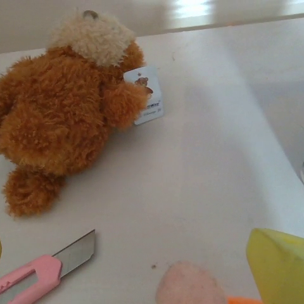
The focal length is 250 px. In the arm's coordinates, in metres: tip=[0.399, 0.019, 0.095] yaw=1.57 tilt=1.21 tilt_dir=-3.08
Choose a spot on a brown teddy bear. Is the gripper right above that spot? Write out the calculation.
Brown teddy bear: pixel (58, 114)
Going straight down, the gripper lands at: (143, 294)
Offset right in the image ≈ -0.048 m
Offset up in the image ≈ 0.098 m
Image right, in the arm's axes = (cos(yaw), sin(yaw)) = (cos(1.57), sin(1.57)) = (0.001, 1.000)
Image up, in the arm's axes = (-sin(yaw), cos(yaw)) = (-1.000, 0.001)
Move = offset right × image right + offset up × image up = -0.048 × (0.001, 1.000) + 0.098 × (-1.000, 0.001) = (-0.098, -0.048) m
Goal = tip + move = (0.399, 0.019) + (-0.098, -0.048) = (0.301, -0.029) m
Length of the move = √((-0.098)² + (-0.048)²) = 0.109 m
Lined up (within 0.02 m)? 0.109 ≥ 0.02, so no
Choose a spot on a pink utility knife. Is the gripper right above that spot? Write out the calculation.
Pink utility knife: pixel (38, 273)
Going straight down, the gripper lands at: (143, 294)
Offset right in the image ≈ -0.070 m
Offset up in the image ≈ 0.013 m
Image right, in the arm's axes = (cos(yaw), sin(yaw)) = (cos(1.57), sin(1.57)) = (0.001, 1.000)
Image up, in the arm's axes = (-sin(yaw), cos(yaw)) = (-1.000, 0.001)
Move = offset right × image right + offset up × image up = -0.070 × (0.001, 1.000) + 0.013 × (-1.000, 0.001) = (-0.013, -0.070) m
Goal = tip + move = (0.399, 0.019) + (-0.013, -0.070) = (0.386, -0.051) m
Length of the move = √((-0.013)² + (-0.070)²) = 0.071 m
Lined up (within 0.02 m)? 0.071 ≥ 0.02, so no
